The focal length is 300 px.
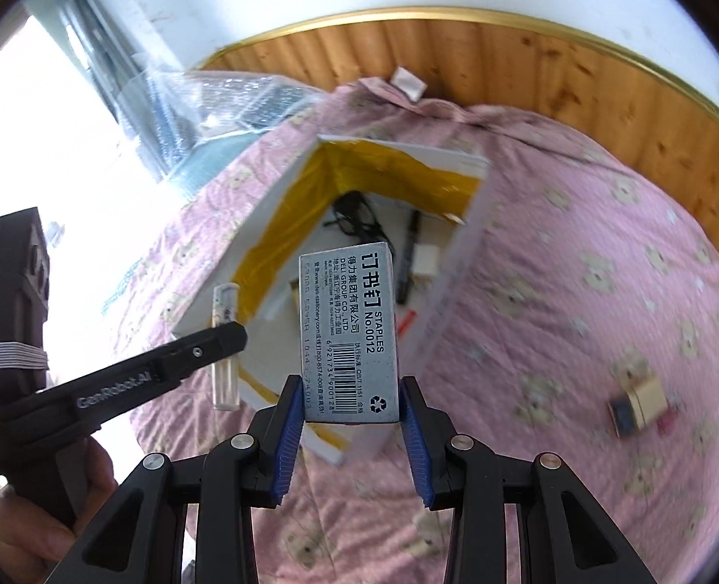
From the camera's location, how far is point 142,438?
1.181 ft

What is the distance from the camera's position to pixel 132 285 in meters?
0.548

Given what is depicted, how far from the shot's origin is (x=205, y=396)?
360 millimetres

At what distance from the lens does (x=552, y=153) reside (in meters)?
0.380

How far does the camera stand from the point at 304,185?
37.7 cm

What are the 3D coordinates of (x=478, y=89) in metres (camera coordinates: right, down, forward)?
(0.207, -0.351, 0.410)

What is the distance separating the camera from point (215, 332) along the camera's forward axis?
0.510 ft

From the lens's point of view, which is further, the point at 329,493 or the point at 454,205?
the point at 454,205

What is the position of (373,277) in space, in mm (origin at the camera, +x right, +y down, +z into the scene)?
(5, -5, 112)

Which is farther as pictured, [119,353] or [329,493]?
[119,353]

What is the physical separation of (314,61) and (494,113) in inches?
17.49

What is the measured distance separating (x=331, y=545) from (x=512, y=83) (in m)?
0.674

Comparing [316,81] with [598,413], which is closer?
[598,413]

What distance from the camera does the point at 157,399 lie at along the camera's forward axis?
38.4 centimetres

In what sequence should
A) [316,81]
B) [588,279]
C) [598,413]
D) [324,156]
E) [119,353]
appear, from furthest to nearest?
[316,81] → [119,353] → [324,156] → [588,279] → [598,413]

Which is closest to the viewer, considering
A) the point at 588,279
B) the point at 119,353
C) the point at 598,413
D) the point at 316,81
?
the point at 598,413

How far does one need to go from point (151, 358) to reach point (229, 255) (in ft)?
0.774

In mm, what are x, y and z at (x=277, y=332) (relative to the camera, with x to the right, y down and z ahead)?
(-106, 51, 380)

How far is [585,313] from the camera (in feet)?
0.923

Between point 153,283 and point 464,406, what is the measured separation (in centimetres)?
60.1

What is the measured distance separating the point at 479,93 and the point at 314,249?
0.396 m

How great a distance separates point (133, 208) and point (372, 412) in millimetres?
1072

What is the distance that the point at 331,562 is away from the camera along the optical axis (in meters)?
0.228
